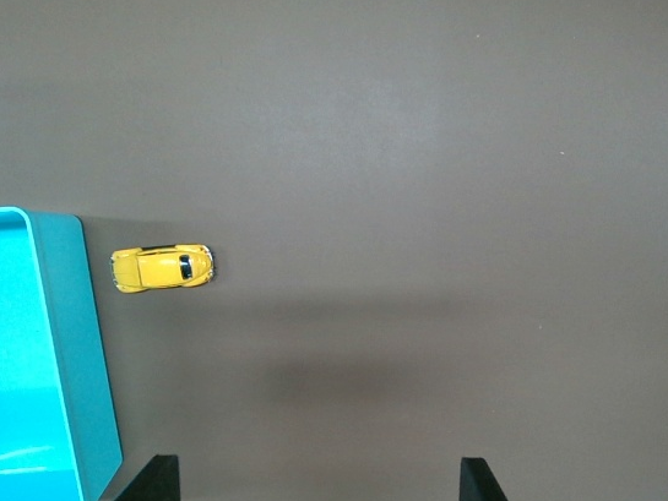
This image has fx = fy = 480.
> Along the gripper's pointing direction, would the yellow car at (183, 265) lie beyond a 22 cm advance? Answer yes or no.
yes
> How do I reposition the tool tip sideways and up or down so it's aimed at the yellow car at (183, 265)?
16.9 cm left / 5.4 cm up
